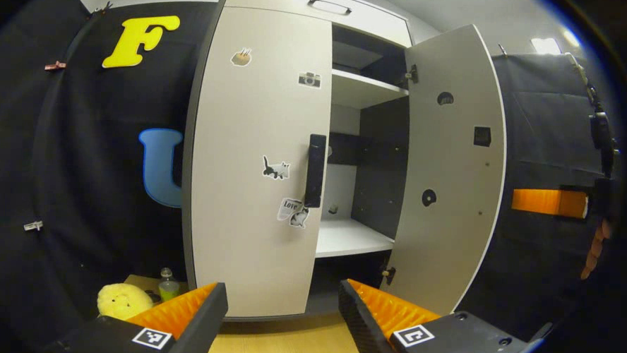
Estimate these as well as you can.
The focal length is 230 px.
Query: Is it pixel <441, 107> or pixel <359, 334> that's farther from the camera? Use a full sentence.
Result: Between pixel <441, 107> and pixel <359, 334>, the more distant from the lens is pixel <441, 107>.
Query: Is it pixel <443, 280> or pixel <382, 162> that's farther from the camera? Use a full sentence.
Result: Between pixel <443, 280> and pixel <382, 162>, the more distant from the lens is pixel <382, 162>.
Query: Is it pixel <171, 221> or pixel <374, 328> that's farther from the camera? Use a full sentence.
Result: Between pixel <171, 221> and pixel <374, 328>, the more distant from the lens is pixel <171, 221>.
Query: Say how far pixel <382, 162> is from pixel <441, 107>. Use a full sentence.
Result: Between pixel <382, 162> and pixel <441, 107>, the distance is 285 mm.
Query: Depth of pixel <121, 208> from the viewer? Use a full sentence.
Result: Pixel <121, 208> lies at roughly 591 mm from the camera.
